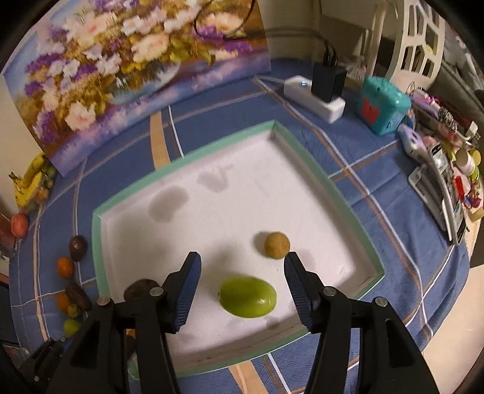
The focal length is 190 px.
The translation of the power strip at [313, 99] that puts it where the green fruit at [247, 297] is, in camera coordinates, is 11.4 centimetres left, 25.0 centimetres down and 11.8 centimetres back.
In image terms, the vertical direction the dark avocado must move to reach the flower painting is up.
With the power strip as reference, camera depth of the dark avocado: closer.
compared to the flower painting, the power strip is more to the right in this shot.
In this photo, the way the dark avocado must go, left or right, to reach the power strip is right.
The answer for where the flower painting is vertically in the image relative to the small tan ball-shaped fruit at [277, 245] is up.
